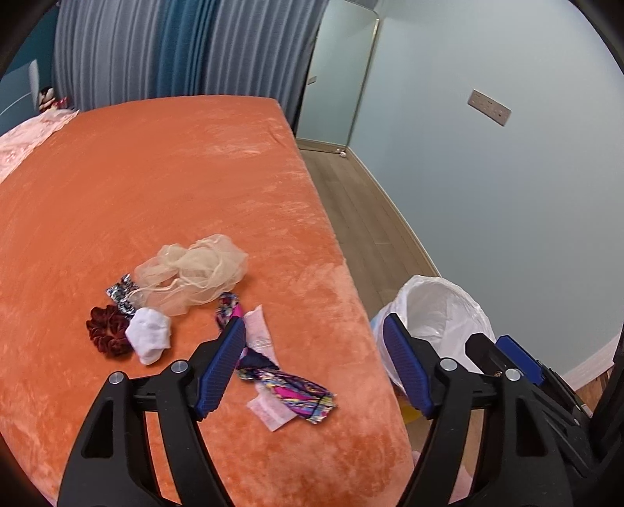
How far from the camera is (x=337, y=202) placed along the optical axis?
1.468m

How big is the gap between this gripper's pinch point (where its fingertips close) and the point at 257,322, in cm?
20.1

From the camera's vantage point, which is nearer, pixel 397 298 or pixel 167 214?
pixel 397 298

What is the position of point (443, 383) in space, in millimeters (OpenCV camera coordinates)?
(46, 45, 66)

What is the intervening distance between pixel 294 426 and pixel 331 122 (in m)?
2.126

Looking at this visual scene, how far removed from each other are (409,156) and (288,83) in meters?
1.077

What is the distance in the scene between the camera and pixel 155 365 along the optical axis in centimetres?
23.9

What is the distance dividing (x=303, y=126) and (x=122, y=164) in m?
1.643

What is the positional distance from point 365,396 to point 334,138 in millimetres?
2104

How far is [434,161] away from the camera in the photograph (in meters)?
1.123

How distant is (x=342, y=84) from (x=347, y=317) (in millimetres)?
1980

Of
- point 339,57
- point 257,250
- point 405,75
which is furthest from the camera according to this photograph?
point 339,57

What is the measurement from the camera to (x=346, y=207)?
4.789 ft

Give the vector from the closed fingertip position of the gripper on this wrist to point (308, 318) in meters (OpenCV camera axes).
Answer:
(-0.006, 0.061, 0.217)

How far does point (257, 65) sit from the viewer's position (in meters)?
1.357

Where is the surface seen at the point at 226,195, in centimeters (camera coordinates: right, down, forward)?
(-19.0, -12.7, 49.5)

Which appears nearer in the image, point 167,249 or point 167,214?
point 167,249

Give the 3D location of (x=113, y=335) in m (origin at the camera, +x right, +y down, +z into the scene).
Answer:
(-0.269, 0.111, 0.227)

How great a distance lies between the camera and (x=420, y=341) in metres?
0.088

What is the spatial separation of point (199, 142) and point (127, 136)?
0.344 meters

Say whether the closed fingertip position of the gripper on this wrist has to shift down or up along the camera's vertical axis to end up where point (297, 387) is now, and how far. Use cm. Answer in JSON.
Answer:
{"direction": "down", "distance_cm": 11.8}

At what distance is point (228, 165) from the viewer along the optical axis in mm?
581

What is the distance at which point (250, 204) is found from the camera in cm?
49.4

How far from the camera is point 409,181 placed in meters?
1.338

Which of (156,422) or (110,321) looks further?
(110,321)

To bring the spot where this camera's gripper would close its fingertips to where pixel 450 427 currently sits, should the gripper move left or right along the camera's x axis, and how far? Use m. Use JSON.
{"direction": "right", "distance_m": 0.039}

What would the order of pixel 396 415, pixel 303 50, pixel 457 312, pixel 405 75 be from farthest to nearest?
1. pixel 303 50
2. pixel 405 75
3. pixel 457 312
4. pixel 396 415
